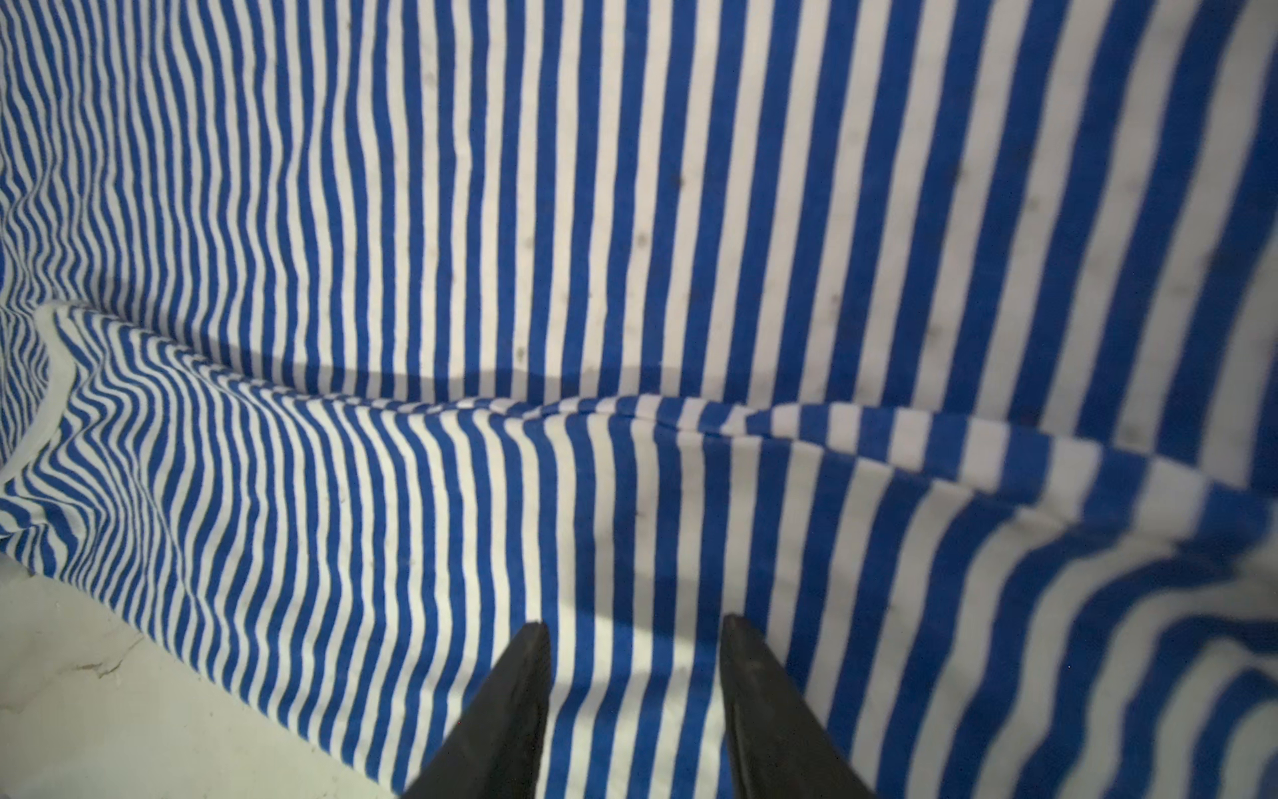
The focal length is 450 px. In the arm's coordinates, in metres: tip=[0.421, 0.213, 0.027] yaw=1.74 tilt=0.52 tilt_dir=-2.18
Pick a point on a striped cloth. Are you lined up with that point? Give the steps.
Striped cloth: at (623, 277)
Spot straight below the gripper: (645, 612)
Offset right in the image ≈ -0.005 m
Offset up in the image ≈ 0.073 m
Image right, in the arm's axes = (cos(yaw), sin(yaw)) = (cos(1.74), sin(1.74)) = (-0.168, 0.986)
Image up, in the arm's axes = (-sin(yaw), cos(yaw)) = (-0.986, -0.168)
Move = offset right * image right + offset up * image up = -0.005 * (-0.168, 0.986) + 0.073 * (-0.986, -0.168) = (-0.071, -0.017) m
New position = tip + move = (0.421, 0.213) + (-0.071, -0.017) = (0.350, 0.196) m
Distance to move = sqrt((-0.071)^2 + (-0.017)^2) = 0.073 m
Lined up (within 0.02 m)? 0.073 >= 0.02, so no
